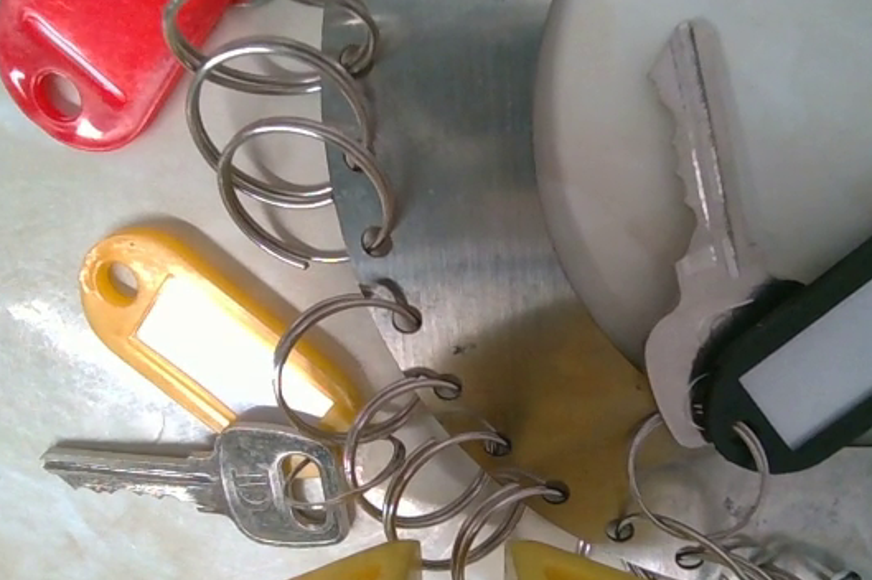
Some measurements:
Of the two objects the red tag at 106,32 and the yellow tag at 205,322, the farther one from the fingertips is the red tag.
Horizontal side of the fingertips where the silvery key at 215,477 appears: left
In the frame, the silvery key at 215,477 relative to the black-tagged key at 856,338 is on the left.
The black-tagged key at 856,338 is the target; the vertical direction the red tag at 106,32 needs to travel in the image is down.
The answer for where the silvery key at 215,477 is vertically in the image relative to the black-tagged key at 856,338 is down.
